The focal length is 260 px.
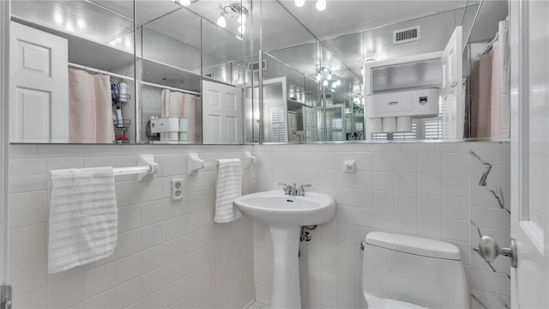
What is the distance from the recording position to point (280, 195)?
1725 mm

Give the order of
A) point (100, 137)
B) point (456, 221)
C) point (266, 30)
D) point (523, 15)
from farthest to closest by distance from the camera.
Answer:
point (266, 30) → point (456, 221) → point (100, 137) → point (523, 15)

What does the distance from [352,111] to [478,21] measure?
0.74 metres

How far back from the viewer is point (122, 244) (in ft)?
3.75

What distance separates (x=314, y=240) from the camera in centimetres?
171

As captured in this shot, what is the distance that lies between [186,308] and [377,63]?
179 cm

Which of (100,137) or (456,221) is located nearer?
(100,137)

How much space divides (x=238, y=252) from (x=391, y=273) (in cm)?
100

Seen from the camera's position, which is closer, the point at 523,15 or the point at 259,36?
the point at 523,15

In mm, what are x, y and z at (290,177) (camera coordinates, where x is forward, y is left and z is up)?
(1800, -111, -159)

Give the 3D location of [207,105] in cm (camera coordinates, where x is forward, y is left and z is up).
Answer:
(167, 44, 32)

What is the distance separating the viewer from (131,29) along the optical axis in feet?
4.01

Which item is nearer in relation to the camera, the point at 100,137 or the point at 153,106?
the point at 100,137

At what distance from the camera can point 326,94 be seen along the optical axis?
173 centimetres

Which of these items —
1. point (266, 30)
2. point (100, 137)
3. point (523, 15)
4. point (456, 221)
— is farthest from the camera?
point (266, 30)

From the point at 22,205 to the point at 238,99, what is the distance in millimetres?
1351

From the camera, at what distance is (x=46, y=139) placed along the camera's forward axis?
36.6 inches

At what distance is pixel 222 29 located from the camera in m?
1.82

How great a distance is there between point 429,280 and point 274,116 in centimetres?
136

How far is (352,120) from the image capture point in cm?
159

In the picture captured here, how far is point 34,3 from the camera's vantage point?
92cm

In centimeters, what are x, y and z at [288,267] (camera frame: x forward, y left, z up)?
(158, -9, -69)

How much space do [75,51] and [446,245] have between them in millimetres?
1870
